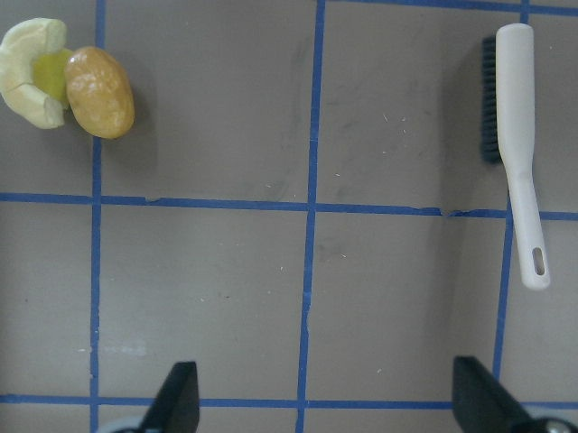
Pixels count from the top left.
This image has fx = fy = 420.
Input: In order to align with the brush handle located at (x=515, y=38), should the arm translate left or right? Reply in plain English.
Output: For the brush handle located at (x=515, y=38), it's right.
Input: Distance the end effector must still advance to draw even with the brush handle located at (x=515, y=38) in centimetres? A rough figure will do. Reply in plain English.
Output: Still 29 centimetres.
